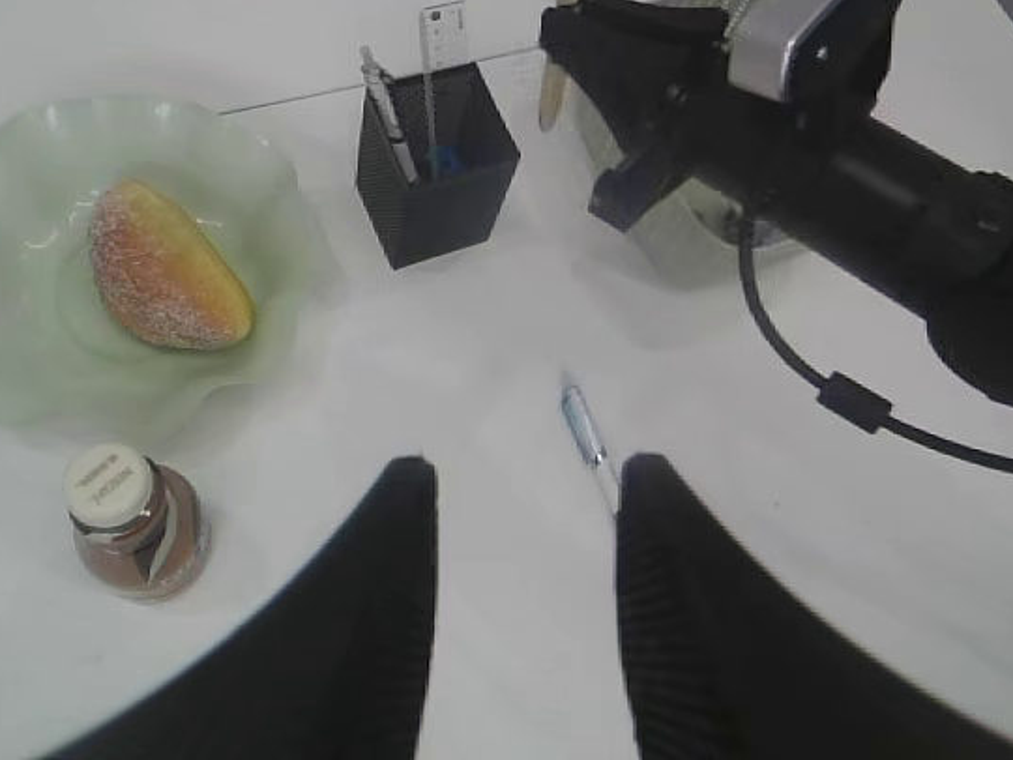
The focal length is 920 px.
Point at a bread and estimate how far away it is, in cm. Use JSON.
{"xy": [163, 281], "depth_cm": 51.5}
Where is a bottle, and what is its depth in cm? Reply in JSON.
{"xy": [139, 521], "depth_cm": 38.4}
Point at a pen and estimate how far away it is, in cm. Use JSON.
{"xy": [371, 72], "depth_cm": 52.8}
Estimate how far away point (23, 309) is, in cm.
54.9
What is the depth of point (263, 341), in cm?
54.3
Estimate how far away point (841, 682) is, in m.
0.070
